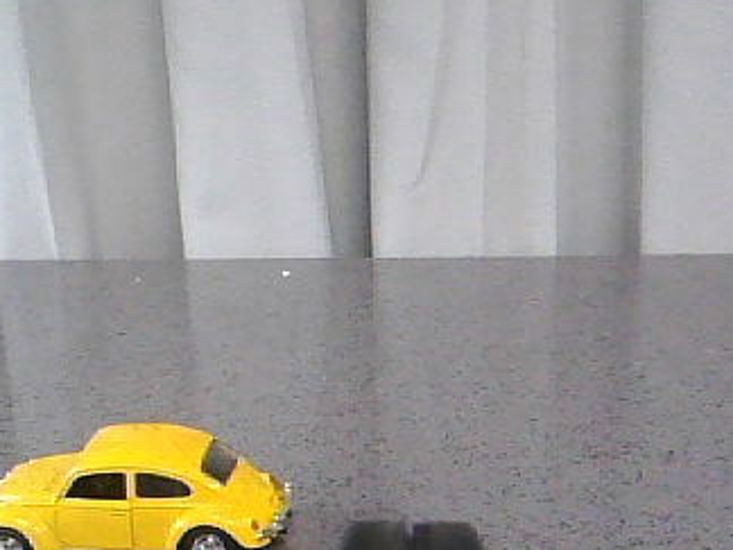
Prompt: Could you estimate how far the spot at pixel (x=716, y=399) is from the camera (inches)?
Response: About 20.3 inches from the camera.

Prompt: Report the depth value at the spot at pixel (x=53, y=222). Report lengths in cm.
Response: About 78.2 centimetres from the camera.

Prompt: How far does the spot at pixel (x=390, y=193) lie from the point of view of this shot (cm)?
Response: Roughly 76.0 centimetres.

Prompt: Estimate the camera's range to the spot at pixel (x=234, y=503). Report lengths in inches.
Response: About 15.1 inches from the camera.

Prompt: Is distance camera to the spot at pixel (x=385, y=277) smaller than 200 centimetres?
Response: Yes.

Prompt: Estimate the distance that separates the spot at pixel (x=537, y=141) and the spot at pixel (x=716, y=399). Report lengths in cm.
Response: About 27.2 centimetres apart.

